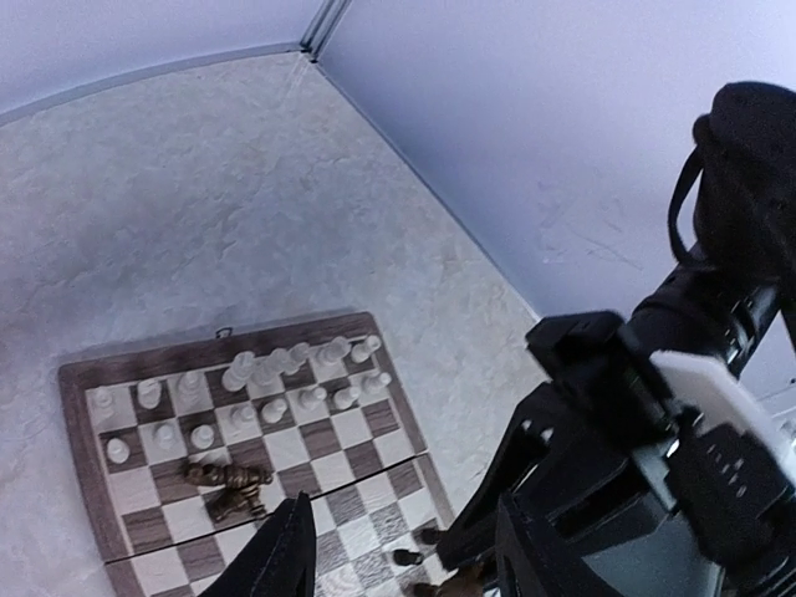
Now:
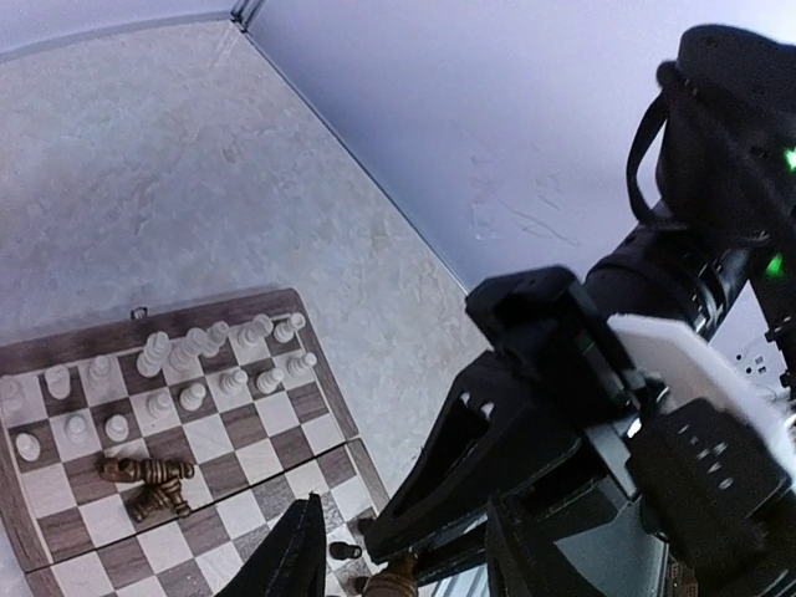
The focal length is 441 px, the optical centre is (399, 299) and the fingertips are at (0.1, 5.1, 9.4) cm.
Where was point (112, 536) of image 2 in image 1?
[191, 534]
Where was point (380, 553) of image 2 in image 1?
[451, 561]
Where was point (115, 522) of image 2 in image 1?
[195, 522]
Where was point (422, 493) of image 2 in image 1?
[488, 508]
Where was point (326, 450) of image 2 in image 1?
[396, 464]
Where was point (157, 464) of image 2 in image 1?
[238, 470]
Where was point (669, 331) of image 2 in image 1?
[702, 366]
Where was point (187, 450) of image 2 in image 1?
[266, 459]
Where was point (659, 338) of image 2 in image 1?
[694, 373]
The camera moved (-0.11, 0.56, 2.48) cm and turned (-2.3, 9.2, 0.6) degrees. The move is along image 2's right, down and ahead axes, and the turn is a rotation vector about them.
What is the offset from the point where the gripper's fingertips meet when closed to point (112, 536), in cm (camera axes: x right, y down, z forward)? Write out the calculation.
In image 1: (191, 534)
Lens distortion: too large to triangulate
Estimated depth ≈ 20.7 cm
Right of the camera ≈ -18.1 cm
Down from the camera ≈ 14.9 cm
Offset = (right, down, depth) - fingertips = (-18.1, 14.9, 20.7) - (0.1, 5.1, 9.4) = (-18.2, 9.8, 11.3) cm
If I closed now, would that point be between the fingertips? no
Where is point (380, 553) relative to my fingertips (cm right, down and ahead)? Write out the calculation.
In image 1: (451, 561)
Lens distortion: too large to triangulate
Estimated depth ≈ 12.6 cm
Right of the camera ≈ -0.6 cm
Down from the camera ≈ 8.2 cm
Offset = (right, down, depth) - fingertips = (-0.6, 8.2, 12.6) - (0.1, 5.1, 9.4) = (-0.7, 3.1, 3.2) cm
If I closed now, would that point be between the fingertips? no
